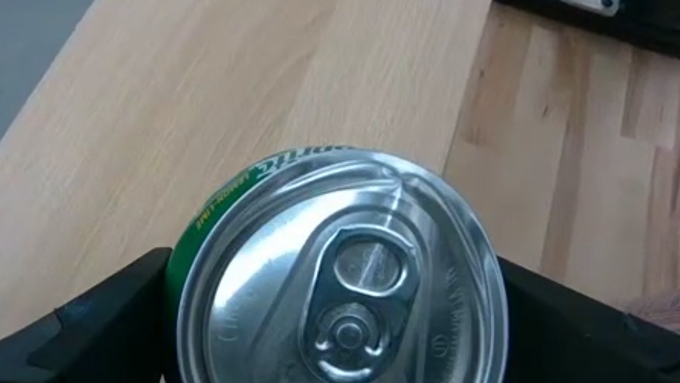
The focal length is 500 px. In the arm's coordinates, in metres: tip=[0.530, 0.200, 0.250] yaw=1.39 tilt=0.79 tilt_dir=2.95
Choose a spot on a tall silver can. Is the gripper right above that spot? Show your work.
Tall silver can: at (337, 287)
Going straight down, the gripper lands at: (324, 272)
Gap right in the picture: about -0.001 m
Gap up in the picture: about -0.011 m
Picture right, in the arm's axes = (cos(yaw), sin(yaw)) = (cos(1.39), sin(1.39)) = (0.180, 0.984)
Picture up, in the arm's axes = (-sin(yaw), cos(yaw)) = (-0.984, 0.180)
Move = gap right * picture right + gap up * picture up = -0.001 * (0.180, 0.984) + (-0.011) * (-0.984, 0.180) = (0.011, -0.003) m
Target = tip + move = (0.530, 0.200) + (0.011, -0.003) = (0.541, 0.197) m
Distance to move = sqrt(0.011^2 + (-0.003)^2) = 0.011 m
Lined up (within 0.02 m)? 0.011 < 0.02, so yes
